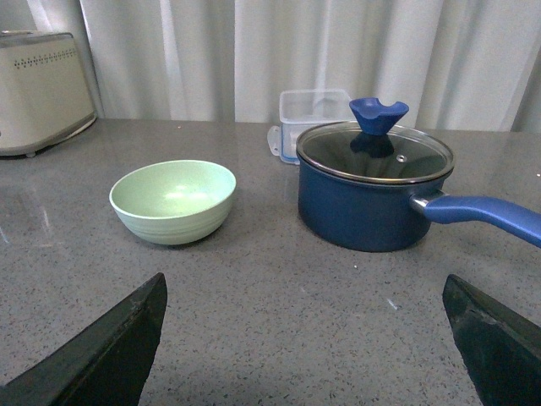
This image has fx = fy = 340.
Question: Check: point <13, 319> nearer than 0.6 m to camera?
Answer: Yes.

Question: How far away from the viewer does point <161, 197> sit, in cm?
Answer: 41.4

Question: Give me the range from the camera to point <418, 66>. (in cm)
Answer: 64.8

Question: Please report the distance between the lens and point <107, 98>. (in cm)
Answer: 74.4

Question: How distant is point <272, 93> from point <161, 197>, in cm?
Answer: 39.8

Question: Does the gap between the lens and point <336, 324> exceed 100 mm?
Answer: Yes.

